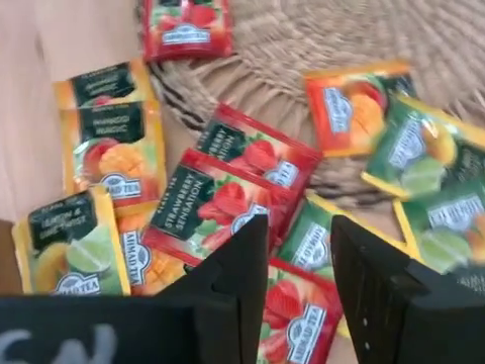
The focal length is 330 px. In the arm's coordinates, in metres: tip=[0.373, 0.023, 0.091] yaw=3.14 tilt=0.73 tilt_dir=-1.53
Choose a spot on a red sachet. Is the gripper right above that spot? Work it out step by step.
Red sachet: pixel (295, 313)
Going straight down, the gripper lands at: (293, 268)
Gap right in the picture ≈ 0.000 m
Gap up in the picture ≈ -0.025 m
Picture right, in the arm's axes = (cos(yaw), sin(yaw)) = (cos(3.14), sin(3.14)) = (-1.000, 0.002)
Picture up, in the arm's axes = (-sin(yaw), cos(yaw)) = (-0.002, -1.000)
Move = gap right · picture right + gap up · picture up = 0.000 · (-1.000, 0.002) + (-0.025) · (-0.002, -1.000) = (0.000, 0.025) m
Target = tip + move = (0.373, 0.023) + (0.000, 0.025) = (0.373, 0.048) m
Length of the move = √(0.000² + 0.025²) = 0.025 m
Lined up (within 0.02 m)? 0.025 ≥ 0.02, so no
